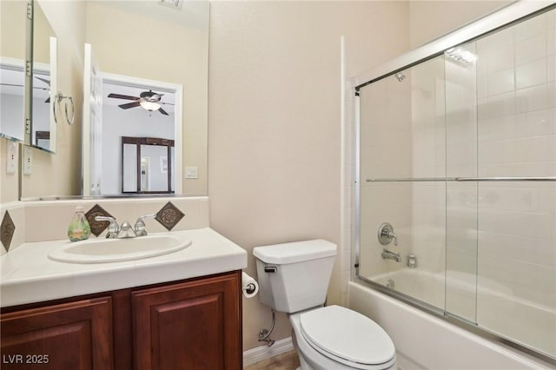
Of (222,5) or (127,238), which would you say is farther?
(222,5)

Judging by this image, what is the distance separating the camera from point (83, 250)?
1037 millimetres

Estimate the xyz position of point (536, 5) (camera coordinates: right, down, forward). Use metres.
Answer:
(1.09, -0.76, 1.14)

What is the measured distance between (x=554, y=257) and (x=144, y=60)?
7.69 ft

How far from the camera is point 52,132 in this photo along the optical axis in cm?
111

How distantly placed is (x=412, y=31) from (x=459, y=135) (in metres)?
1.06

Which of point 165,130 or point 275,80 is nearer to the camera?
point 165,130

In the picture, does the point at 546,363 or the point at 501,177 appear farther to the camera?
the point at 501,177

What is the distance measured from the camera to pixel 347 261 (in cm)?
190

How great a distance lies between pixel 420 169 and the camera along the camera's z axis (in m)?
2.00

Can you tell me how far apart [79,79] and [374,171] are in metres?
1.77

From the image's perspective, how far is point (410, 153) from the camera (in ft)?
6.70

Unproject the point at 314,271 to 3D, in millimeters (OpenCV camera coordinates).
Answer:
(195, 468, 1469)

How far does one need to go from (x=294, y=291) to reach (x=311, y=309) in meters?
0.19

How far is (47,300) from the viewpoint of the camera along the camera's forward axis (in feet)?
2.29

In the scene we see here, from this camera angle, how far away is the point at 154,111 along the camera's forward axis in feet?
4.40

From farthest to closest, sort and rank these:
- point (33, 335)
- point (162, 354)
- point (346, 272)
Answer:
point (346, 272) > point (162, 354) > point (33, 335)

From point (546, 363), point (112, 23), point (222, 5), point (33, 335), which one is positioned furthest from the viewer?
point (222, 5)

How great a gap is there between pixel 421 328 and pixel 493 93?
57.2 inches

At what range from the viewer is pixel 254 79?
1580 millimetres

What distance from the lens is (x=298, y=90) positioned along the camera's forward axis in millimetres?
1721

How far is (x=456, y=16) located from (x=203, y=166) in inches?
80.0

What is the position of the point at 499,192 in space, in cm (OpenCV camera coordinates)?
(132, 4, 162)
